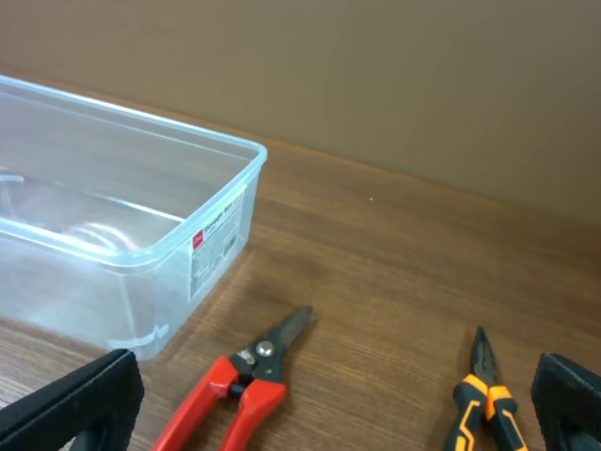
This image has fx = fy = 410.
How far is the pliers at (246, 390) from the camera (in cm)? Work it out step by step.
Physical size ≈ 4.8 cm
Edge pixels: (214, 364), (272, 411)
Apparent size = sqrt((272 - 214)^2 + (411 - 364)^2) = 75 px
Depth = focal length * physical size / apparent size = 410 * 4.8 / 75 = 26.2 cm
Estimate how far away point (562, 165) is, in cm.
55.0
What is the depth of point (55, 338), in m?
0.27
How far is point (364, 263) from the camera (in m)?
0.40
